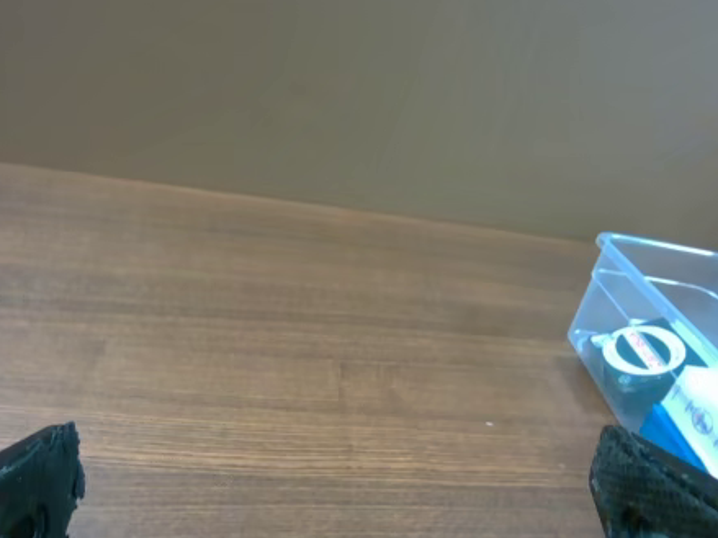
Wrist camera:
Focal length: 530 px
> What's the spatial distance between pixel (67, 368) and pixel (8, 231)? Answer in m. Number only.
0.190
> What's the spatial distance between pixel (381, 406) and pixel (674, 113)? Answer in m. Number only.
0.523
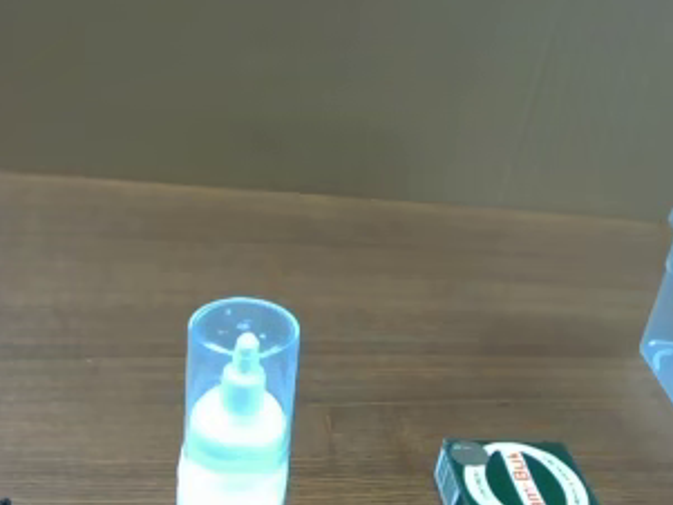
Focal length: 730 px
> What's the spatial distance between pixel (12, 459) and pixel (137, 188)? Answer in m. Number only.
0.305
> What's the spatial distance between pixel (560, 269) and pixel (611, 61)? Answer in m. Number only.
0.187
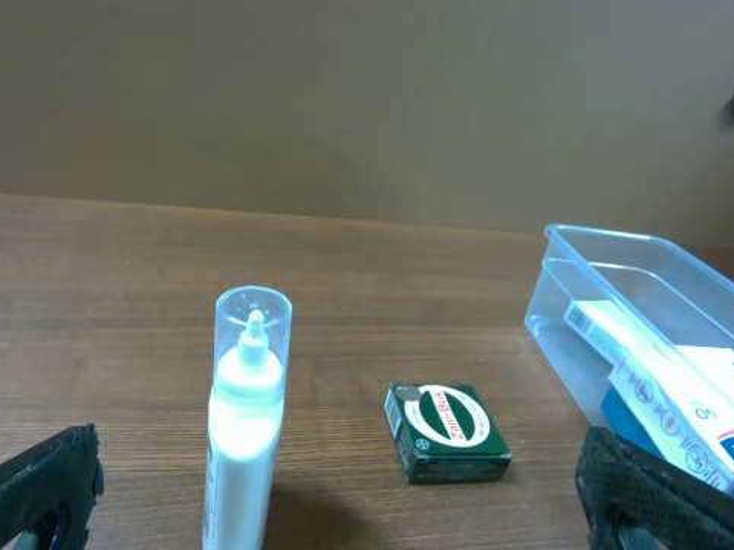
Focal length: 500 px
> What's the spatial distance between pixel (60, 448) and pixel (615, 339)? Answer in m. Number only.
0.362
> What's the spatial distance between pixel (662, 504) and pixel (309, 518)? Answer in m. Number only.
0.234
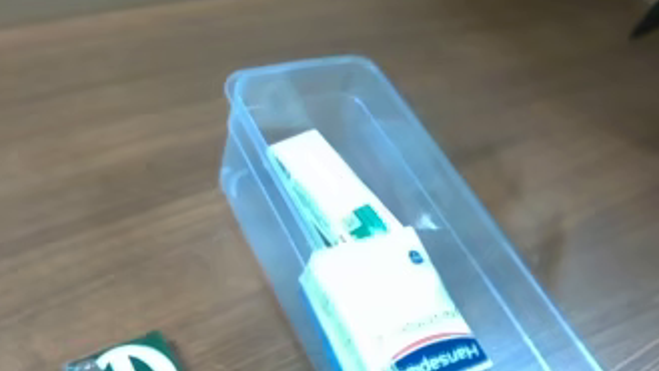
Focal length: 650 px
> What's the spatial distance between pixel (69, 267) and pixel (17, 241)? Answer in m. Number only.
0.042
> What's the spatial distance between pixel (125, 305) and pixel (249, 311)? Answer in m. Number only.
0.088
